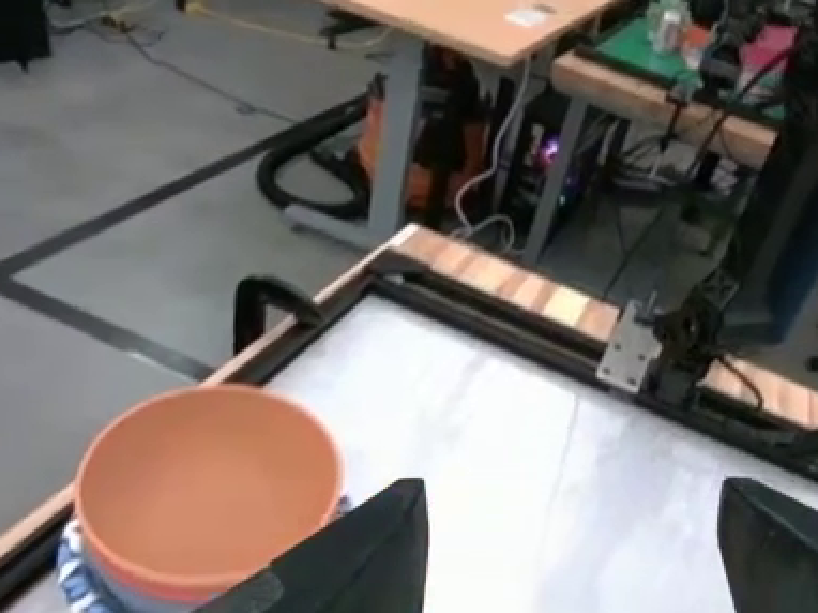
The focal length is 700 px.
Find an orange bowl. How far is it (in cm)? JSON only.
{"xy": [210, 470], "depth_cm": 48.4}
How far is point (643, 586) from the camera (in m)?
0.597
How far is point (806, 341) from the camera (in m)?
2.652
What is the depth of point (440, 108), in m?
2.663
